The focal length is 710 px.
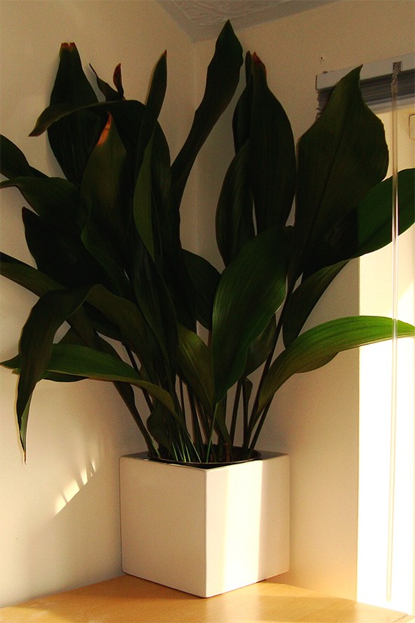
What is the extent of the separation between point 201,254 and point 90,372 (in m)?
0.54

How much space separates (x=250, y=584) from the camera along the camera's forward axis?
1290 millimetres

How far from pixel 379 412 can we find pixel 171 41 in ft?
2.91

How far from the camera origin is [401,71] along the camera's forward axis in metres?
1.25

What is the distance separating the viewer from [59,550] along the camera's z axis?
1.31 metres

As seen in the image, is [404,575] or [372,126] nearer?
[372,126]

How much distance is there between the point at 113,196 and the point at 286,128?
1.11ft

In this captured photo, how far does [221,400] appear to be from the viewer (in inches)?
48.6

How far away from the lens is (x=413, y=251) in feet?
4.86

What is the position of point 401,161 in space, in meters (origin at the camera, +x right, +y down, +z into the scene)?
(0.38, -0.30, 1.41)

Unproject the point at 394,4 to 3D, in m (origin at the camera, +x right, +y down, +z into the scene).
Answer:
(0.34, -0.56, 1.31)

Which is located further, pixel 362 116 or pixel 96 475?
pixel 96 475

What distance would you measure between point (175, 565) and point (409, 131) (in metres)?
0.94

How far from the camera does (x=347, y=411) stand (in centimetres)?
134

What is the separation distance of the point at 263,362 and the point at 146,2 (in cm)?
78

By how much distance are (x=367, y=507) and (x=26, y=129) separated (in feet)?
3.07

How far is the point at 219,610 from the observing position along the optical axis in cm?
117

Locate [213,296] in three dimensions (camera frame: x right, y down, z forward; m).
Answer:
(0.01, -0.03, 1.36)

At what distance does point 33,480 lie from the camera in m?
1.27

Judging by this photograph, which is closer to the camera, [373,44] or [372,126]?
[372,126]

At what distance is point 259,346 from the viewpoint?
1298 mm
